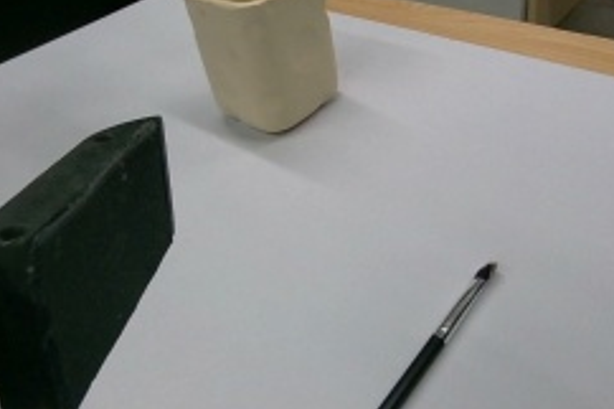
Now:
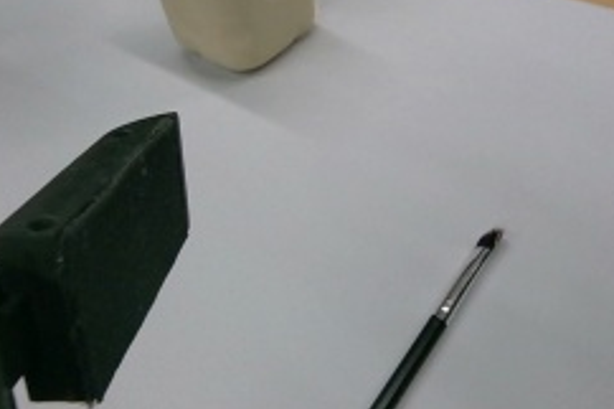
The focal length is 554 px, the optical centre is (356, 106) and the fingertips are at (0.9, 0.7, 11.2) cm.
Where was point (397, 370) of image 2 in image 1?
[396, 385]
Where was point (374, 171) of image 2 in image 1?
[386, 215]
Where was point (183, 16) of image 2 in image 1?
[225, 86]
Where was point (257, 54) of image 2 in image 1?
[287, 118]
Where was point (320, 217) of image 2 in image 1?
[337, 254]
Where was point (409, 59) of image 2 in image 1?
[421, 120]
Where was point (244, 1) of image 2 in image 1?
[277, 72]
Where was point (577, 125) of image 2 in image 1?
[572, 175]
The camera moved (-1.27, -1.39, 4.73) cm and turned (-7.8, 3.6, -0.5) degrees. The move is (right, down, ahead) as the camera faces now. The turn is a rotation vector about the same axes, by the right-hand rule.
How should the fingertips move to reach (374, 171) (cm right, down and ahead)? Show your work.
In image 1: (386, 215)
Lens distortion: small
Without the rotation = (386, 215) rotated by (7.8, -3.6, 0.5) degrees = (350, 138)
Disparity in y = 138 - 171 = -33 px
Pixels from centre = 138 - 106 = 32 px
Depth = (focal length · move down - pixels from centre · move ahead) / disparity = (554 · (-1.39) - 32 · 4.73) / (-33) = (-770.06 - 151.36) / (-33) = -921.42 / (-33) = 27.9 cm
Right of the camera = (x - centre x) · depth / focal length = (374 - 356) · 27.9 / 554 = 0.9 cm
Down from the camera = (y - centre y) · depth / focal length = (171 - 106) · 27.9 / 554 = 3.3 cm
From the fingertips = (right, down, depth) - fingertips = (0.9, 3.3, 27.9) - (0.9, 0.7, 11.2) = (0.0, 2.6, 16.7) cm
Would closing now pinch that exact spot? no
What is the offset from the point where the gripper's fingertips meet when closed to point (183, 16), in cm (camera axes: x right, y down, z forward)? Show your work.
In image 1: (225, 86)
Lens distortion: small
Without the rotation = (225, 86) rotated by (7.8, -3.6, 0.5) degrees = (186, 7)
Disparity in y = 7 - 16 = -9 px, too small to triangulate
Depth ≈ 34.4 cm
Right of the camera = (x - centre x) · depth / focal length = (183 - 356) · 34.4 / 554 = -10.7 cm
Down from the camera = (y - centre y) · depth / focal length = (16 - 106) · 34.4 / 554 = -5.6 cm
From the fingertips = (right, down, depth) - fingertips = (-10.7, -5.6, 34.4) - (0.9, 0.7, 11.2) = (-11.6, -6.3, 23.2) cm
Would closing now pinch that exact spot? no
